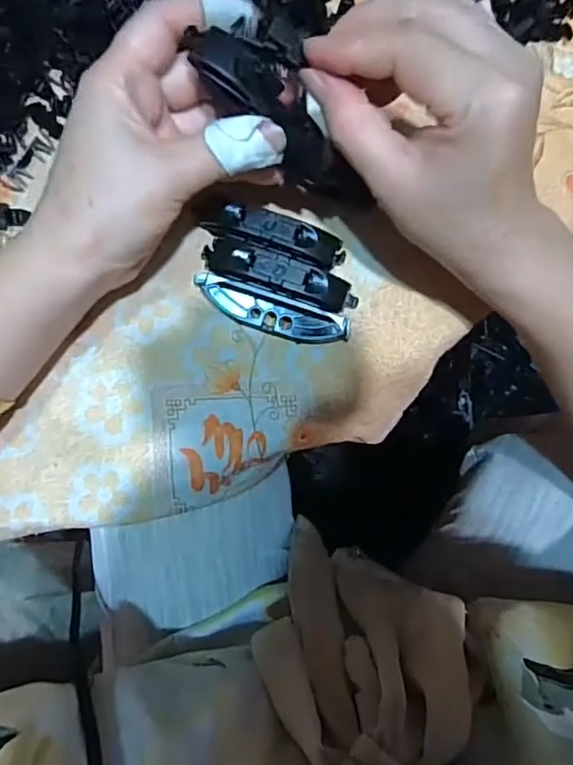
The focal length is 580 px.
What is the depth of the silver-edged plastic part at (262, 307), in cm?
29.5
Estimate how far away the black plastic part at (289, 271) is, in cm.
29.6
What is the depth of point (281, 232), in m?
0.291
